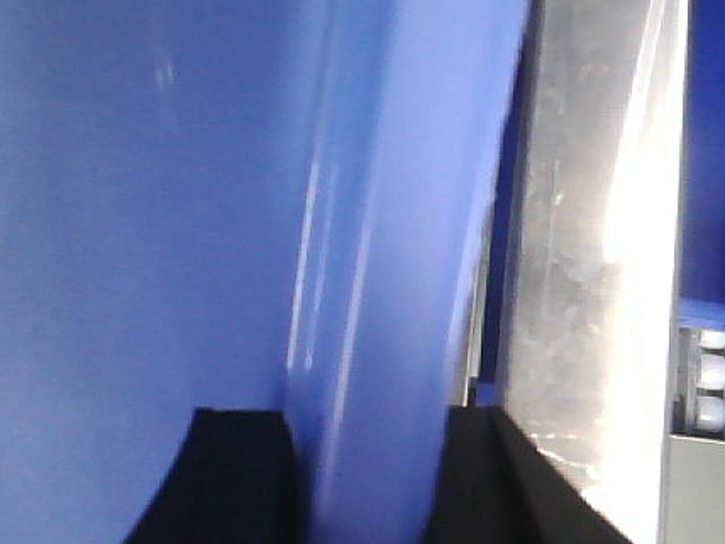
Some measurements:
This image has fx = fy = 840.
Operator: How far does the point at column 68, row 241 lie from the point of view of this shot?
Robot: Around 17.3 centimetres.
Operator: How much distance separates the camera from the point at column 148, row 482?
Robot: Estimated at 17.6 centimetres.
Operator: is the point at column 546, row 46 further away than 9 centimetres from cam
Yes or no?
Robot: yes
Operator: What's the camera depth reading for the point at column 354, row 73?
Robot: 16.1 centimetres, roughly.
